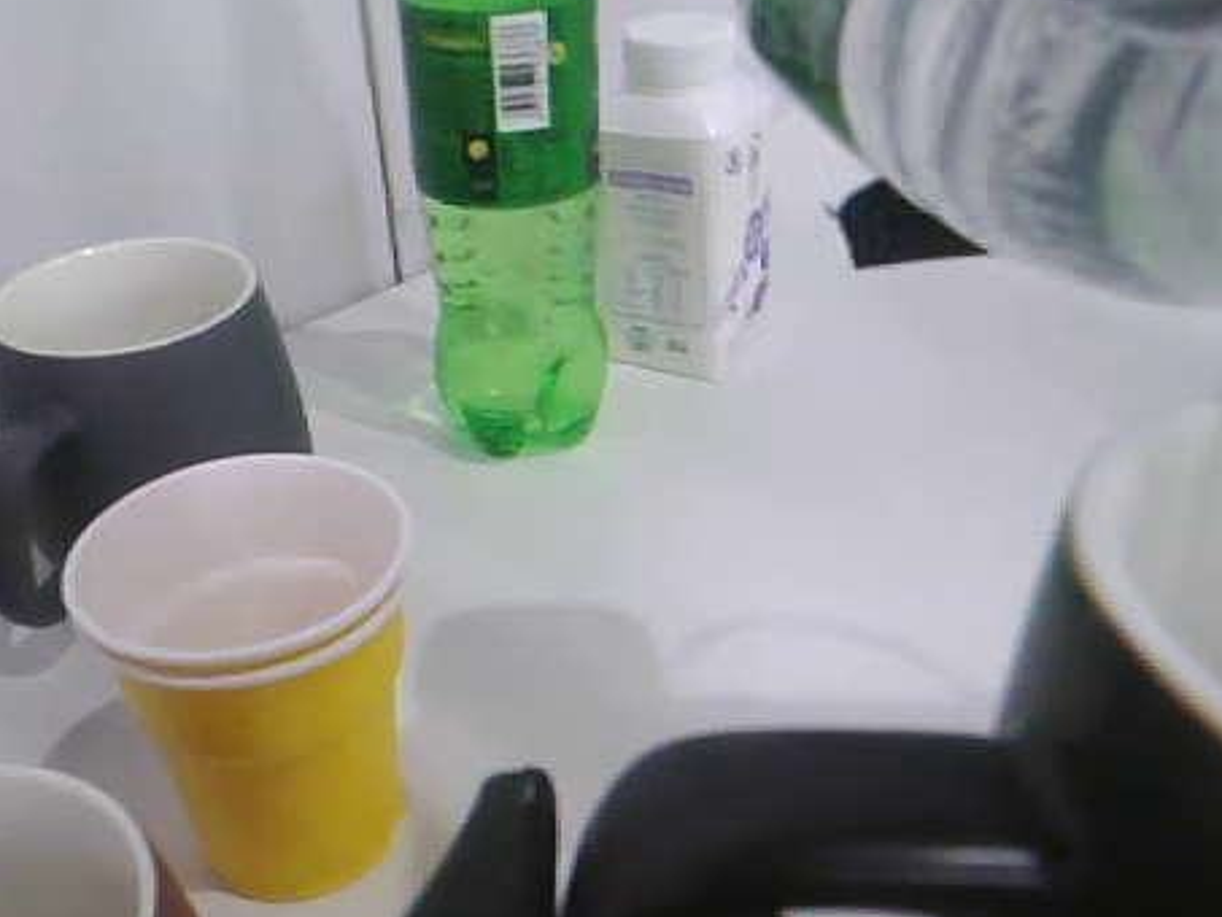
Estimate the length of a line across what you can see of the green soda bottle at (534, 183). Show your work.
Real span ≈ 6.1 cm
Endpoints: (419, 187), (600, 182)
Span in pixels = sqrt((600 - 419)^2 + (187 - 182)^2) = 181 px
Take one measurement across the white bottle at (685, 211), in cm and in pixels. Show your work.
Real span ≈ 13.8 cm
Endpoints: (685, 14), (685, 376)
Span in pixels = 376 - 14 = 362 px
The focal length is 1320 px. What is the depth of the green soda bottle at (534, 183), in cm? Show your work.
Depth = focal length * real span / span in pixels = 1320 * 6.1 / 181 = 44.5 cm
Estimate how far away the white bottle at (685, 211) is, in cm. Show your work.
Depth = focal length * real span / span in pixels = 1320 * 13.8 / 362 = 50.3 cm
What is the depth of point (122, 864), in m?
0.219
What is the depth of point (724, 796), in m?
0.084
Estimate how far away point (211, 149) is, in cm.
53.2
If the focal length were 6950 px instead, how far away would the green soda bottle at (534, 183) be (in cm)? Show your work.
Depth = focal length * real span / span in pixels = 6950 * 6.1 / 181 = 234.2 cm
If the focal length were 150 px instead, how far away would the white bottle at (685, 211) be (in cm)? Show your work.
Depth = focal length * real span / span in pixels = 150 * 13.8 / 362 = 5.7 cm
